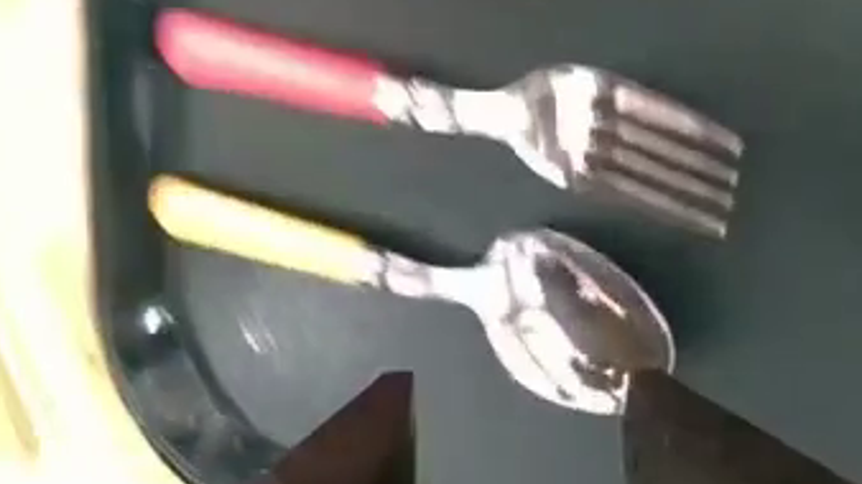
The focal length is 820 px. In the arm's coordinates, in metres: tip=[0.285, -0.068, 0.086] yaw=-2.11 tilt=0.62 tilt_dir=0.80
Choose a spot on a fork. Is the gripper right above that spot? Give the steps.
Fork: pixel (460, 100)
Going straight down, the gripper lands at: (725, 271)
Offset right in the image ≈ -0.068 m
Offset up in the image ≈ 0.037 m
Image right, in the arm's axes = (cos(yaw), sin(yaw)) = (cos(-2.11), sin(-2.11)) = (-0.513, -0.858)
Image up, in the arm's axes = (-sin(yaw), cos(yaw)) = (0.858, -0.513)
Move = offset right * image right + offset up * image up = -0.068 * (-0.513, -0.858) + 0.037 * (0.858, -0.513) = (0.067, 0.039) m
New position = tip + move = (0.285, -0.068) + (0.067, 0.039) = (0.352, -0.029) m
Distance to move = sqrt(0.067^2 + 0.039^2) = 0.078 m
Lined up (within 0.02 m)? 0.078 >= 0.02, so no
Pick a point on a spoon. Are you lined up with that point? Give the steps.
Spoon: pixel (411, 276)
Going straight down, the gripper lands at: (725, 271)
Offset right in the image ≈ -0.087 m
Offset up in the image ≈ -0.012 m
Image right, in the arm's axes = (cos(yaw), sin(yaw)) = (cos(-2.11), sin(-2.11)) = (-0.513, -0.858)
Image up, in the arm's axes = (-sin(yaw), cos(yaw)) = (0.858, -0.513)
Move = offset right * image right + offset up * image up = -0.087 * (-0.513, -0.858) + (-0.012) * (0.858, -0.513) = (0.034, 0.081) m
New position = tip + move = (0.285, -0.068) + (0.034, 0.081) = (0.319, 0.013) m
Distance to move = sqrt(0.034^2 + 0.081^2) = 0.088 m
Lined up (within 0.02 m)? 0.088 >= 0.02, so no
